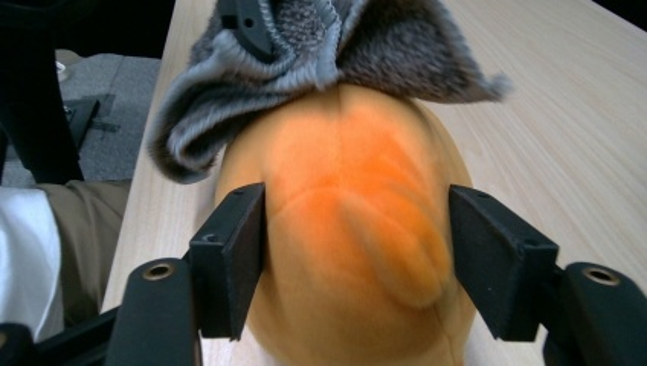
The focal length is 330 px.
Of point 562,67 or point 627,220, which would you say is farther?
point 562,67

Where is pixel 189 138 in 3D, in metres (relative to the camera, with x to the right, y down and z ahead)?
(-0.054, -0.018, 0.135)

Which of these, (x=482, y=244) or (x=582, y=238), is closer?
(x=482, y=244)

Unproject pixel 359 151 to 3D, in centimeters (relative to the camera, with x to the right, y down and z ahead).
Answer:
(1.0, -0.8, 8.9)

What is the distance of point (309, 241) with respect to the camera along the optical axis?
83 millimetres

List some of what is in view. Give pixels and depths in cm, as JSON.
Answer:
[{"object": "smooth orange plush toy", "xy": [350, 229], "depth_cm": 8.1}]

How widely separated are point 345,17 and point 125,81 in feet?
5.252

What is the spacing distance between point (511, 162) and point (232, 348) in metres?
0.235

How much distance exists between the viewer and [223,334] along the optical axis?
0.073 m

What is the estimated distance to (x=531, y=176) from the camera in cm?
25.0

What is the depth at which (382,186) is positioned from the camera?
85 millimetres

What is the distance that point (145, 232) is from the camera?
19.9cm

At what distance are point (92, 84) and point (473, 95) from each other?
1655 millimetres

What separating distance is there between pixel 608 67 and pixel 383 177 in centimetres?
43.3

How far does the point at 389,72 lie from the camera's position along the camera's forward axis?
0.316ft

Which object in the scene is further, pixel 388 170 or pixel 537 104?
pixel 537 104

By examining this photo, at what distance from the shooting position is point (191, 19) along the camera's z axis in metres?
0.384

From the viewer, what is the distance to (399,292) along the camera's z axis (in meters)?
0.082
